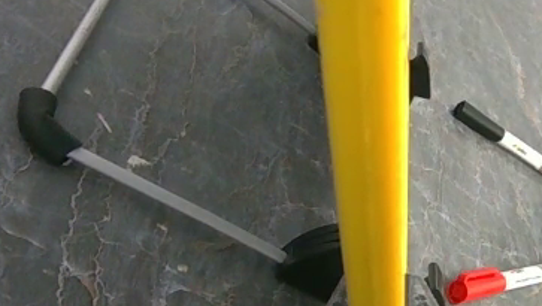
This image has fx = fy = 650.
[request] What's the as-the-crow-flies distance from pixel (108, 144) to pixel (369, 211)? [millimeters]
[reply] 178 millimeters.
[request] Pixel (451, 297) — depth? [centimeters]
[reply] 29.6 centimeters.
